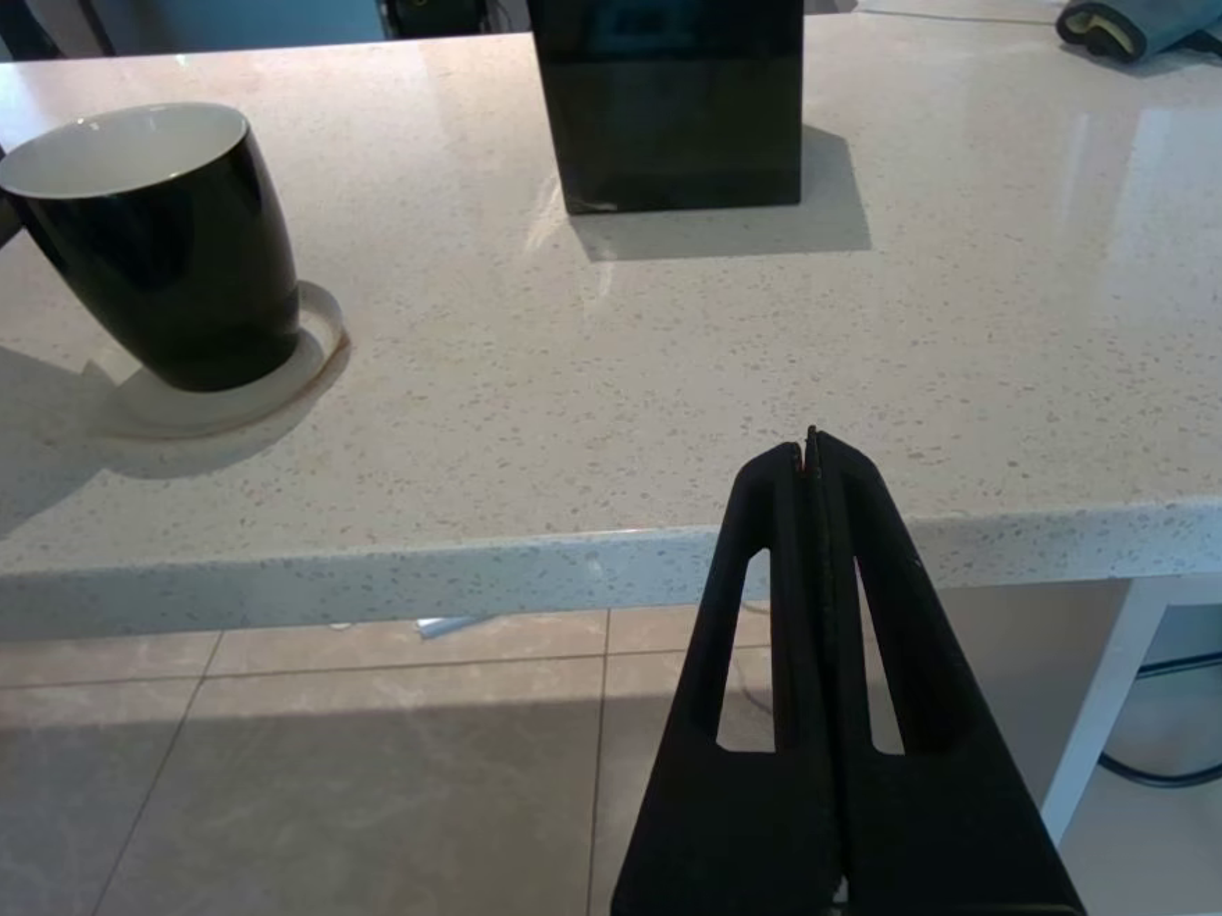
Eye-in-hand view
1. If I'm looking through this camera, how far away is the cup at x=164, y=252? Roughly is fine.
about 33 centimeters
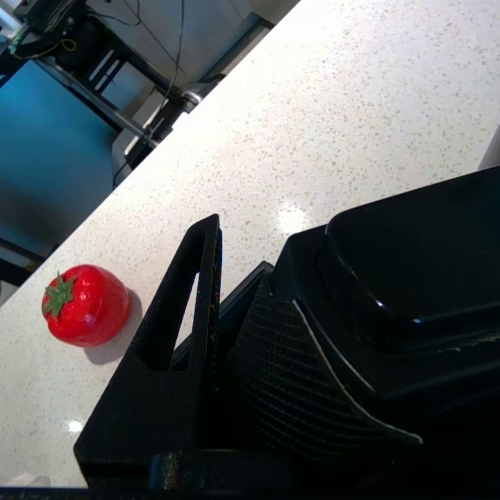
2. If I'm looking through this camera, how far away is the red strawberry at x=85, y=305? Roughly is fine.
about 40 centimeters
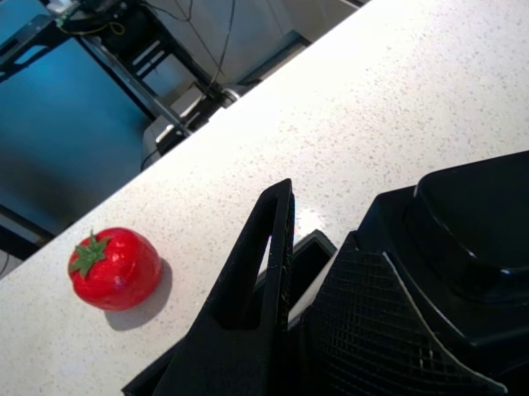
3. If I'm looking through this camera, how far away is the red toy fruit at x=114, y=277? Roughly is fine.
about 38 centimeters
